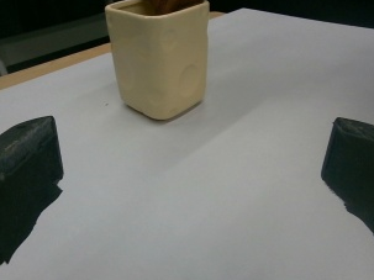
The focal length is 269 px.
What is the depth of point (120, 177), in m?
0.230
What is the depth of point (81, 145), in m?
0.265
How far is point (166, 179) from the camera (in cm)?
22.7
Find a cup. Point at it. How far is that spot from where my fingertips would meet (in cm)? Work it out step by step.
Where the fingertips would meet: pixel (196, 141), depth ~ 11.2 cm
Cup: pixel (161, 57), depth ~ 24.0 cm
Forward = object depth - fingertip depth = 24.0 - 11.2 = 12.8 cm
Right of the fingertips ~ -2.1 cm
Down from the fingertips ~ -7.4 cm
Total distance = sqrt(forward**2 + right**2 + down**2) = sqrt(12.8**2 + (-2.1)**2 + (-7.4)**2) = 14.9 cm
